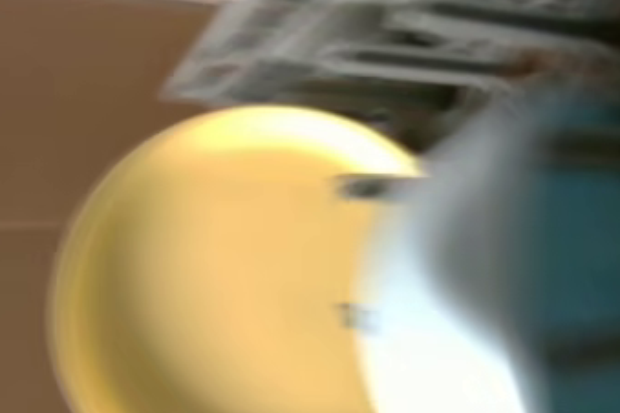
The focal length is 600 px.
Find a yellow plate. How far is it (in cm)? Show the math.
Pixel: (200, 340)
Endpoints: (50, 300), (340, 316)
Size in pixels = sqrt((340 - 50)^2 + (316 - 300)^2) = 290 px
True size: about 12.7 cm
Depth = focal length * true size / size in pixels = 600 * 12.7 / 290 = 26.3 cm
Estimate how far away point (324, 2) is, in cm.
30.3
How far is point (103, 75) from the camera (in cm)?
55.4
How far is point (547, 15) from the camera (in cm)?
22.7
